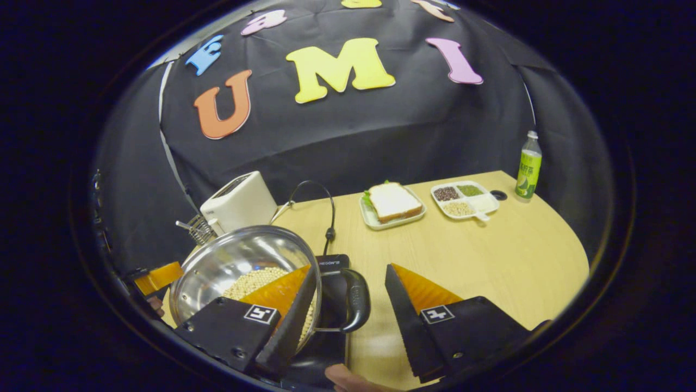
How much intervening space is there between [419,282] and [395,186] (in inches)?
15.46

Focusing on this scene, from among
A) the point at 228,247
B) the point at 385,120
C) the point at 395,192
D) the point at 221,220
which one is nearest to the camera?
the point at 228,247

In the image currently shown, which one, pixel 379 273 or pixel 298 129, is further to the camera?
pixel 298 129

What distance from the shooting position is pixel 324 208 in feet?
1.719

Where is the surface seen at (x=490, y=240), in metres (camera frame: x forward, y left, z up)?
(0.264, -0.292, -0.095)

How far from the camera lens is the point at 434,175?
2.123 feet

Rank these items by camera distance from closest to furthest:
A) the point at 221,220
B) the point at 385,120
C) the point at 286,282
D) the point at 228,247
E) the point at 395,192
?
the point at 286,282 < the point at 228,247 < the point at 221,220 < the point at 395,192 < the point at 385,120

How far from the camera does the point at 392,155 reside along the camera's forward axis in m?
0.612

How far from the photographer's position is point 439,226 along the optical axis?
1.147 ft

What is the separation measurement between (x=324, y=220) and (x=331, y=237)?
91 millimetres

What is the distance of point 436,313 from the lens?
2.49 inches

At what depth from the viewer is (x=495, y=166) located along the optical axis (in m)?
0.599

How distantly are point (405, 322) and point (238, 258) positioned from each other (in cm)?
28.0

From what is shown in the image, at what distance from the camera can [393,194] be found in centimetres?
44.2

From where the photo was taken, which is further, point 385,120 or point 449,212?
point 385,120

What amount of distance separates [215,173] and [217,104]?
346 mm

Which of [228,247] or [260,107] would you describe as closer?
[228,247]

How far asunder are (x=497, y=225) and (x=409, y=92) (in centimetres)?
54.9

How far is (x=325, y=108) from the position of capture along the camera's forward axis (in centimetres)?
52.9

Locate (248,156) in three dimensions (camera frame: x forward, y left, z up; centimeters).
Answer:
(59.2, 39.8, 19.5)

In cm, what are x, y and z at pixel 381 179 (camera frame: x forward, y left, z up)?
(66.1, -12.8, 9.0)

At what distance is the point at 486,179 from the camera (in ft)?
1.491

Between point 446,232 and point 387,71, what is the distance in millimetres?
608
